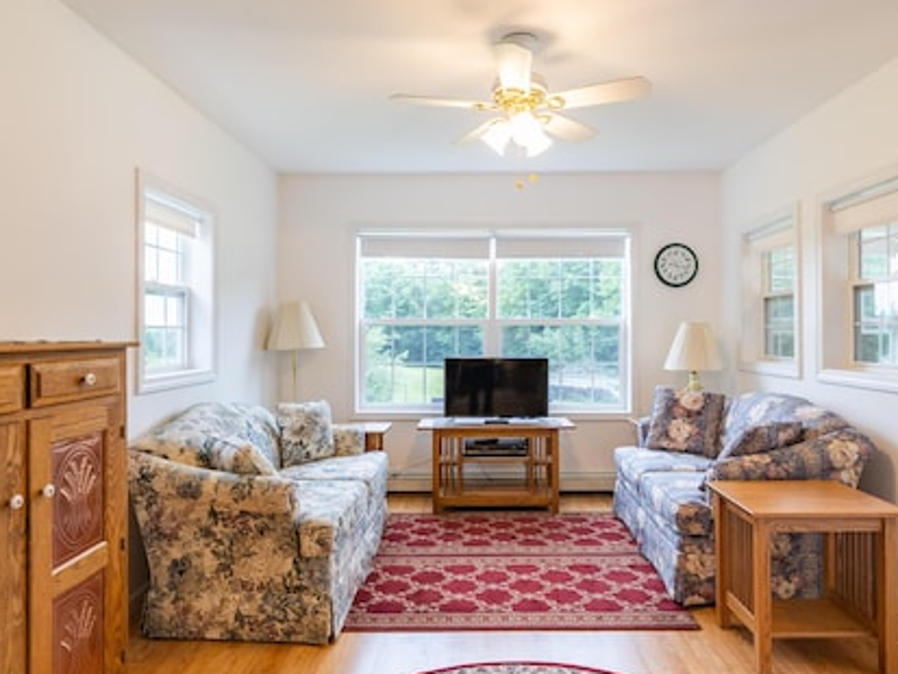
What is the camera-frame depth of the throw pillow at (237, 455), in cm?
299.2
